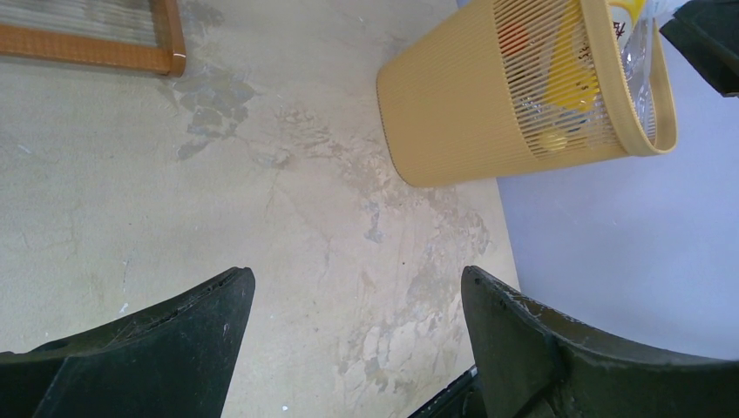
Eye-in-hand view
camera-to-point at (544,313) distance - 94 millimetres.
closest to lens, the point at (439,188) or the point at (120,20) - The point at (120,20).
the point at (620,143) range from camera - 347 millimetres.
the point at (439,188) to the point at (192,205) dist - 385 millimetres.
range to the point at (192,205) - 353 millimetres.
